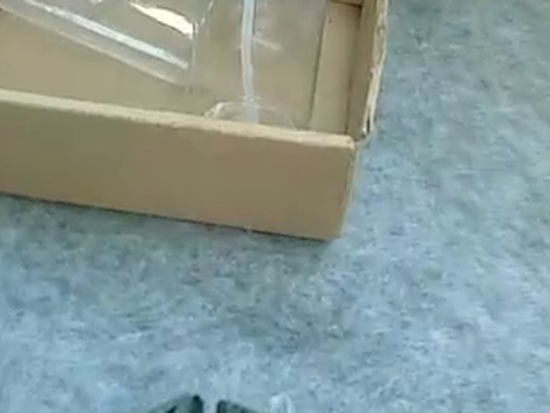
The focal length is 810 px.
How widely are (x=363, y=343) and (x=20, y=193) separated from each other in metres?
0.117

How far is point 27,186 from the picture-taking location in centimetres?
25.3

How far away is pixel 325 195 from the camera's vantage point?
243 millimetres

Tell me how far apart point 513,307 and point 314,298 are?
0.199 feet

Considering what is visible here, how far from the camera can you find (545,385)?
0.747 feet

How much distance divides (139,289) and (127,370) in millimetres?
29

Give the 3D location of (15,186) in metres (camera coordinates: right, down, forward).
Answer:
(-0.081, -0.006, 0.254)

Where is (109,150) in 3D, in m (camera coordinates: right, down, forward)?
(-0.049, -0.016, 0.239)

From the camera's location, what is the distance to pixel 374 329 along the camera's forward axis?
0.237 metres

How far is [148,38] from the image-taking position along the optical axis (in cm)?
32.9

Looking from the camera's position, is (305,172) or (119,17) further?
(119,17)

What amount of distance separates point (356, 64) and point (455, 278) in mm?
98

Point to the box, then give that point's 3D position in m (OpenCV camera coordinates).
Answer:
(119, 172), at (-0.047, -0.010, 0.244)

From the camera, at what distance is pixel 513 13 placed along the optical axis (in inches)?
14.46

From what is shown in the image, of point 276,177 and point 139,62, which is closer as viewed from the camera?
point 276,177

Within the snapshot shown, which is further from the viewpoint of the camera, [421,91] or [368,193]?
[421,91]

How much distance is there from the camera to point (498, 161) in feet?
0.970

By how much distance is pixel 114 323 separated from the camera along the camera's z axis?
231mm
